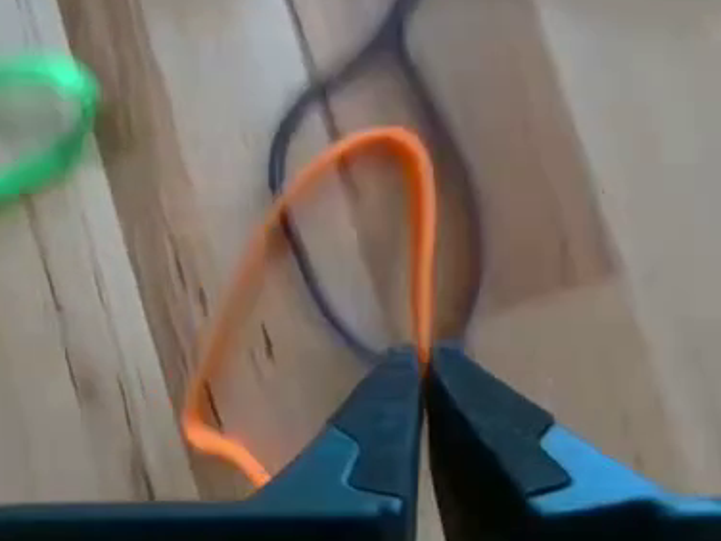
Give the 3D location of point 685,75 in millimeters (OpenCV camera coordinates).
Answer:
(58, -35, 110)

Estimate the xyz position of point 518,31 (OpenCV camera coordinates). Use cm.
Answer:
(2.9, -4.4, 11.3)

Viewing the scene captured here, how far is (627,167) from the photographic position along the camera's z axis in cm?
11.1

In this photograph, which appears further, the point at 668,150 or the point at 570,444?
the point at 668,150

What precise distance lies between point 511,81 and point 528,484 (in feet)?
0.253

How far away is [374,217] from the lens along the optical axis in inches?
4.56

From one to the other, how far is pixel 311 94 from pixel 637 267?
0.221 feet

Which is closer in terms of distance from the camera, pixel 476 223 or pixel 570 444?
pixel 570 444

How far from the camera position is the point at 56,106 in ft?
0.404

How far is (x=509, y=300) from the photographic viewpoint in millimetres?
113

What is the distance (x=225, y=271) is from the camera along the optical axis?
0.119 m

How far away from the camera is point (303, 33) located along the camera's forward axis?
0.386ft

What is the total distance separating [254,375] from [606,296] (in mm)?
66

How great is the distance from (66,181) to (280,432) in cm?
6.4

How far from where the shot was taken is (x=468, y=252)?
114 millimetres

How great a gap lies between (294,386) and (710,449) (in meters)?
0.075

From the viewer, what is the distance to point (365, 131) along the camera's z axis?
0.381 ft

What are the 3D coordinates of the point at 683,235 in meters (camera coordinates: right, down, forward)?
(0.057, -0.006, 0.109)

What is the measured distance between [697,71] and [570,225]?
1.39 inches

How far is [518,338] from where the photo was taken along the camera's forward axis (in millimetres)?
113

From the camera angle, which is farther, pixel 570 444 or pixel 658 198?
pixel 658 198
